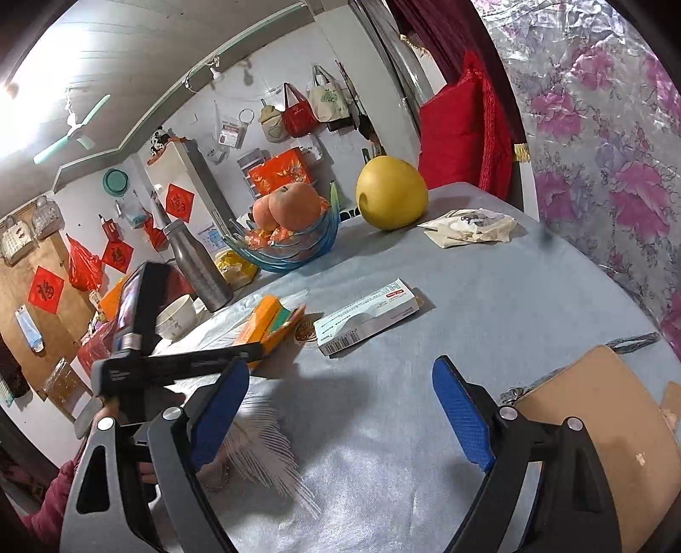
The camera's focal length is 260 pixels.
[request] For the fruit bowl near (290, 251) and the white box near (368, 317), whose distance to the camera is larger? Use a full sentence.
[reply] Of the fruit bowl near (290, 251) and the white box near (368, 317), the one farther from the camera is the fruit bowl.
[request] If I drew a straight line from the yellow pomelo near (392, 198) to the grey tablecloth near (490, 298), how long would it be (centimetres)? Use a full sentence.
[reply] The distance separating the yellow pomelo near (392, 198) and the grey tablecloth near (490, 298) is roughly 24.3 cm.
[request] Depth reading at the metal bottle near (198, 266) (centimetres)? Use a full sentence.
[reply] The photo places the metal bottle near (198, 266) at a depth of 47.2 cm.
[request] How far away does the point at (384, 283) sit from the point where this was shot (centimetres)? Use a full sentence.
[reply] The distance from the camera to the point at (384, 283) is 30.9 cm.
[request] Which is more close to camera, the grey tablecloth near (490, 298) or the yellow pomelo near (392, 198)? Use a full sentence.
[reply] Comparing the grey tablecloth near (490, 298) and the yellow pomelo near (392, 198), the smaller distance from the camera belongs to the grey tablecloth.
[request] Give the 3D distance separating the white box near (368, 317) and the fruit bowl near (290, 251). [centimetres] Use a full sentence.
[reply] In the real scene, the white box near (368, 317) and the fruit bowl near (290, 251) are separated by 24.4 cm, point to point.
